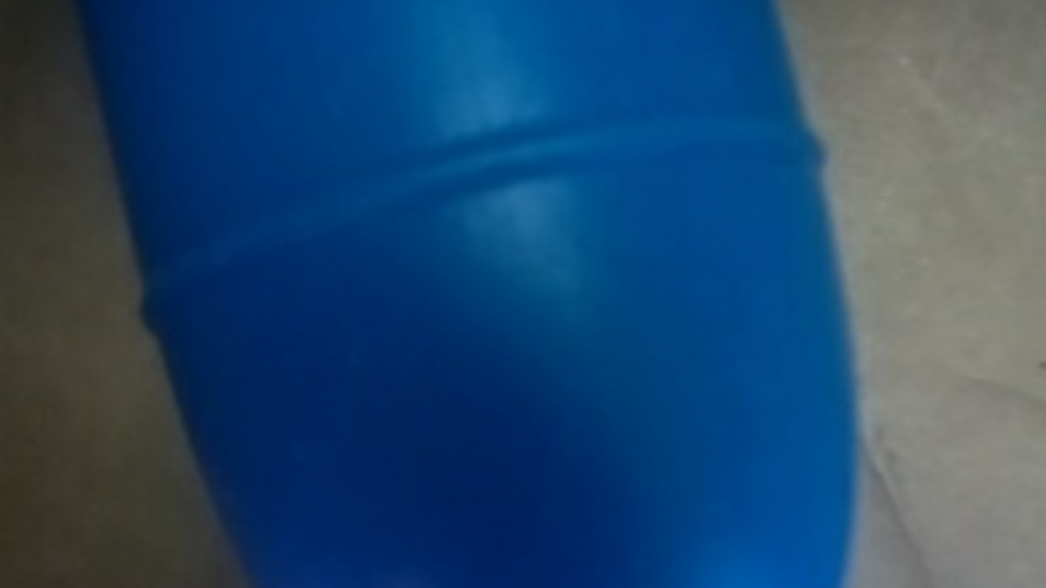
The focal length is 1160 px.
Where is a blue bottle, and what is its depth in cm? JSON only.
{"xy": [456, 110], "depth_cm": 4.7}
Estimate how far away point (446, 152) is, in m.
0.05
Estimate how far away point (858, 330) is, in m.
0.07
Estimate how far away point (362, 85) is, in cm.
4.7
